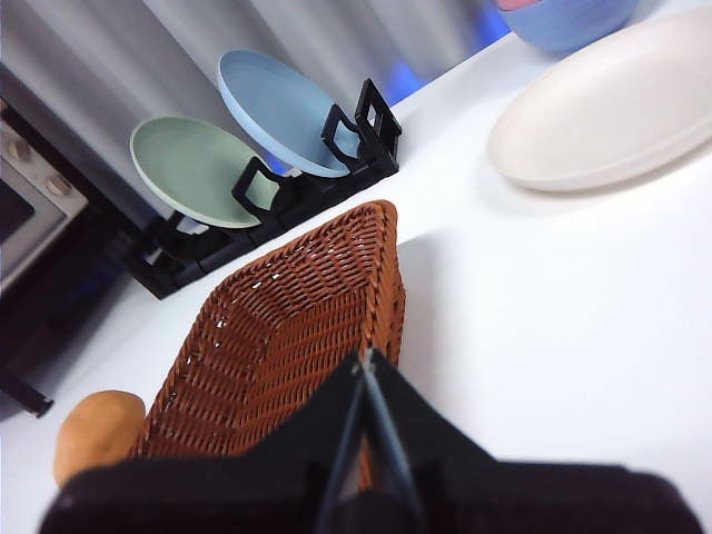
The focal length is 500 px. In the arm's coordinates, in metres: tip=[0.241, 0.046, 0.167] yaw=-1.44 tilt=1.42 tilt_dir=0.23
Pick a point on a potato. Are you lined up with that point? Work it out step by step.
Potato: at (98, 435)
Where the gripper would land if lowered vertically: below the picture
Offset right in the picture ≈ -0.276 m
Offset up in the picture ≈ 0.159 m
Picture right, in the arm's axes = (cos(yaw), sin(yaw)) = (cos(-1.44), sin(-1.44)) = (0.130, -0.991)
Picture up, in the arm's axes = (-sin(yaw), cos(yaw)) = (0.991, 0.130)
Move = offset right × picture right + offset up × picture up = -0.276 × (0.130, -0.991) + 0.159 × (0.991, 0.130) = (0.122, 0.294) m
New position = tip + move = (0.241, 0.046) + (0.122, 0.294) = (0.363, 0.340) m
Length of the move = √(0.122² + 0.294²) = 0.318 m
Lined up (within 0.02 m)? 0.318 ≥ 0.02, so no
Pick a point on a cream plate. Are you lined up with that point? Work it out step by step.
Cream plate: at (601, 106)
Where the gripper would land if lowered vertically: below the picture
Offset right in the picture ≈ 0.159 m
Offset up in the picture ≈ 0.336 m
Picture right, in the arm's axes = (cos(yaw), sin(yaw)) = (cos(-1.44), sin(-1.44)) = (0.130, -0.991)
Picture up, in the arm's axes = (-sin(yaw), cos(yaw)) = (0.991, 0.130)
Move = offset right × picture right + offset up × picture up = 0.159 × (0.130, -0.991) + 0.336 × (0.991, 0.130) = (0.354, -0.114) m
New position = tip + move = (0.241, 0.046) + (0.354, -0.114) = (0.595, -0.068) m
Length of the move = √(0.354² + (-0.114)²) = 0.372 m
Lined up (within 0.02 m)? 0.372 ≥ 0.02, so no
